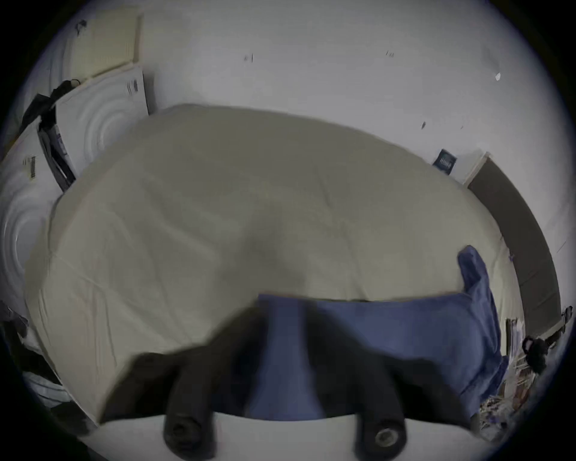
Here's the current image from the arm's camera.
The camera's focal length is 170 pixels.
point (375, 261) or point (324, 184) in front - Point (375, 261).
point (420, 209) vs point (301, 243) nearer - Point (301, 243).
nearest pick (point (256, 157), point (286, 201)) - Point (286, 201).
estimated depth of point (405, 272) - 23.6cm.
d(point (324, 184), point (405, 272)) - 22.3cm.
distance between point (301, 243) and point (286, 201) - 8.2cm.
